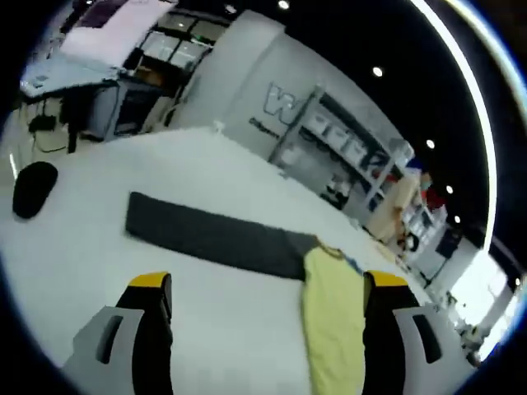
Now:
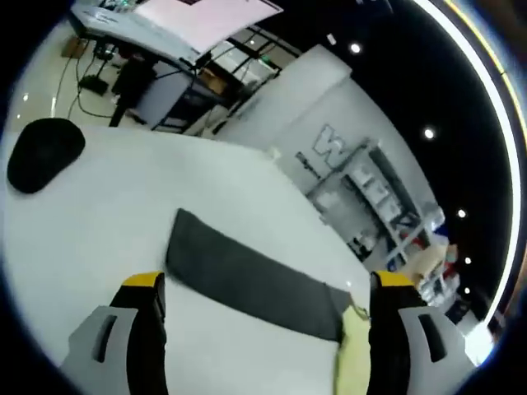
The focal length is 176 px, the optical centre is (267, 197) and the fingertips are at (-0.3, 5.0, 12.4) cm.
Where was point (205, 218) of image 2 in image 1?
[152, 194]
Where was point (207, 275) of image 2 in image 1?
[162, 233]
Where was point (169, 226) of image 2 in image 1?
[126, 206]
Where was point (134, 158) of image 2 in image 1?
[95, 169]
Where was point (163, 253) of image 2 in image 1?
[124, 224]
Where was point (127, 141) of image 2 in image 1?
[87, 160]
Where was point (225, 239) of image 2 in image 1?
[173, 205]
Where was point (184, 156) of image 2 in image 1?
[134, 154]
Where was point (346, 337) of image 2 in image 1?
[309, 275]
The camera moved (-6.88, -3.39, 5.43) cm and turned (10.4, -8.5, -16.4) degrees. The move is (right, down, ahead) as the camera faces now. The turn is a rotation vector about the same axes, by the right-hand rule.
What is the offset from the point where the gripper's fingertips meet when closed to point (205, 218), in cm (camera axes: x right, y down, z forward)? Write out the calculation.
Match in image 1: (152, 194)
Lens distortion: too large to triangulate
Estimated depth ≈ 21.8 cm
Right of the camera ≈ -8.1 cm
Down from the camera ≈ 2.7 cm
From the fingertips = (right, down, depth) − fingertips = (-8.1, 2.7, 21.8) − (-0.3, 5.0, 12.4) = (-7.8, -2.3, 9.4) cm
Between the fingers? no
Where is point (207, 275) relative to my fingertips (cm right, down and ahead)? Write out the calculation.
Match in image 1: (162, 233)
Lens distortion: too large to triangulate
Estimated depth ≈ 15.4 cm
Right of the camera ≈ -5.9 cm
Down from the camera ≈ 7.7 cm
From the fingertips = (right, down, depth) − fingertips = (-5.9, 7.7, 15.4) − (-0.3, 5.0, 12.4) = (-5.6, 2.7, 3.0) cm
Between the fingers? no
